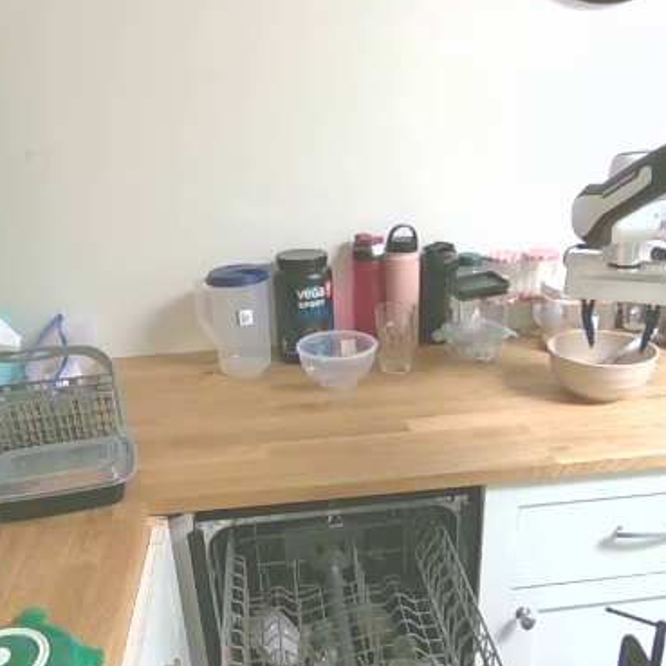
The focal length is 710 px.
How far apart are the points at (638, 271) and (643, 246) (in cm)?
5.4
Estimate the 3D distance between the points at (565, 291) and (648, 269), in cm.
14.2
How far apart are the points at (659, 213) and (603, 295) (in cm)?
21.6
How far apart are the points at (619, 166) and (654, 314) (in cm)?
26.6
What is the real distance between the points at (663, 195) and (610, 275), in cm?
30.9
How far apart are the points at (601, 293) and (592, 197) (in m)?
0.24
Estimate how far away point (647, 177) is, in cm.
94.8
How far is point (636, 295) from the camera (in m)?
1.23
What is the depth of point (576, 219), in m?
1.10
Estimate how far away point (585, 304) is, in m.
1.29
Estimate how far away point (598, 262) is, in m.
1.24
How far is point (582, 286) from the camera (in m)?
1.27
